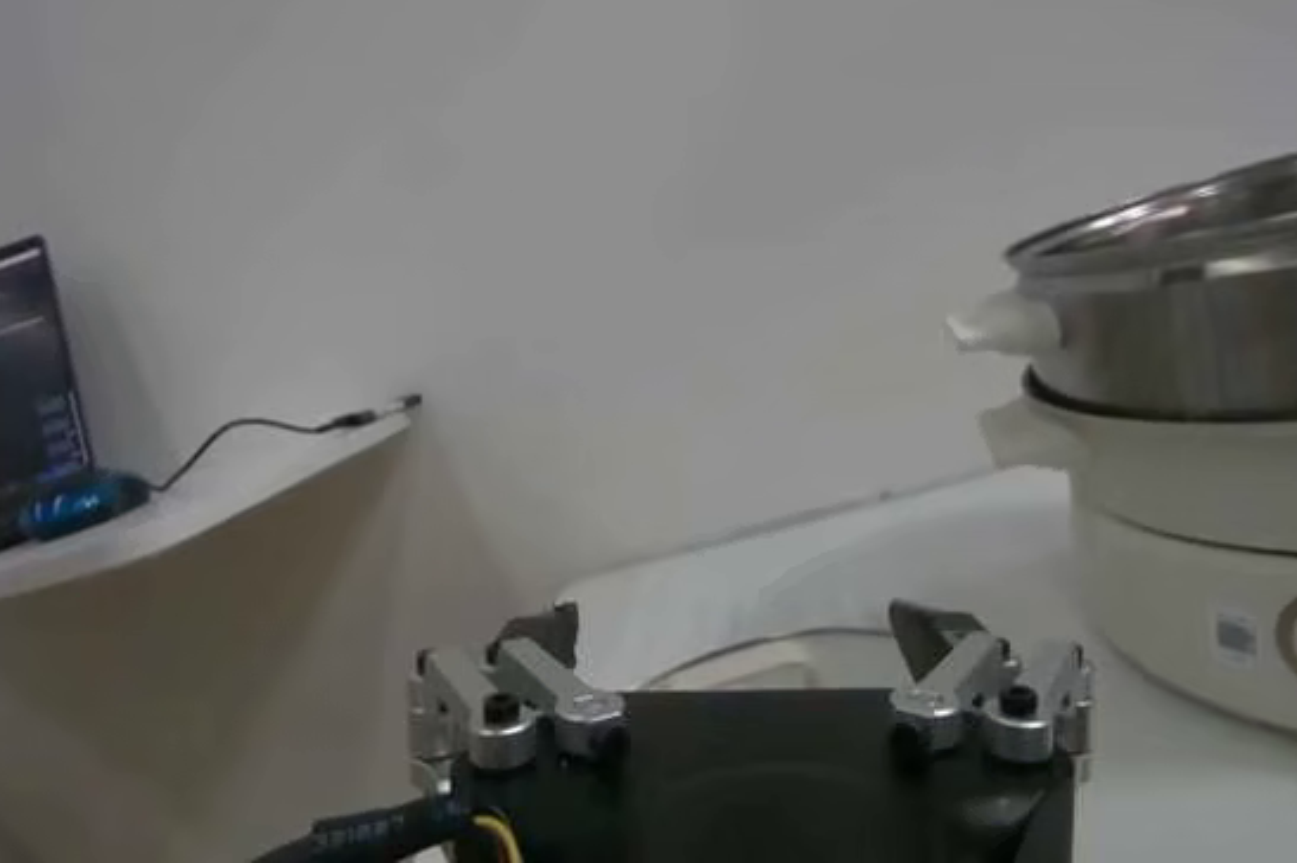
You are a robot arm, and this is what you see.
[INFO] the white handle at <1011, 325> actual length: 52 mm.
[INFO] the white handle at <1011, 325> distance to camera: 374 mm.
